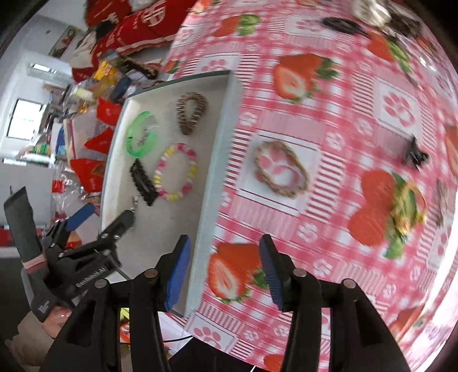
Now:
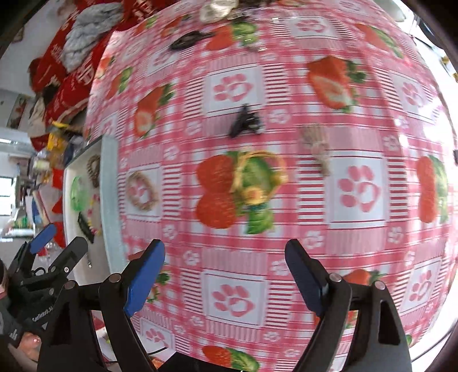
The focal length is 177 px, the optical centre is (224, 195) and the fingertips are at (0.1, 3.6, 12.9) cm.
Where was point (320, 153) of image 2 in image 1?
[441, 207]
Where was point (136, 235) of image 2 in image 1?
[248, 221]
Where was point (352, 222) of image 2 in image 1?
[437, 266]
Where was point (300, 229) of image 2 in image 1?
[412, 263]
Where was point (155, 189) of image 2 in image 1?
[309, 174]
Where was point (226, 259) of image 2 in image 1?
[357, 277]
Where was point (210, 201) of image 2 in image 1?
[367, 214]
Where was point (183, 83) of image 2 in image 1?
[348, 69]
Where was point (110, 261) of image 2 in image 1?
[200, 242]
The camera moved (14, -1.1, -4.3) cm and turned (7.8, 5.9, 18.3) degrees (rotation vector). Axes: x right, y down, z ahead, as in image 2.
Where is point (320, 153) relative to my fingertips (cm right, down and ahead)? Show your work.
Same point in image 1: (441, 207)
Lens distortion: too large to triangulate
Depth ≈ 14.6 cm
Right of the camera ≈ 9.1 cm
Down from the camera ≈ -4.0 cm
Offset = (right, down, depth) − fingertips = (9.1, -4.0, 14.6) − (0.1, 3.6, 12.9) = (9.0, -7.6, 1.7) cm
Would closing now pinch that exact spot? no
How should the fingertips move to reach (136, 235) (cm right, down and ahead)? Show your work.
Same point in image 1: (248, 221)
Lens distortion: too large to triangulate
Depth ≈ 22.1 cm
Right of the camera ≈ -12.3 cm
Down from the camera ≈ 5.6 cm
Offset = (right, down, depth) − fingertips = (-12.3, 5.6, 22.1) − (0.1, 3.6, 12.9) = (-12.4, 2.0, 9.2) cm
Would closing now pinch that exact spot? no
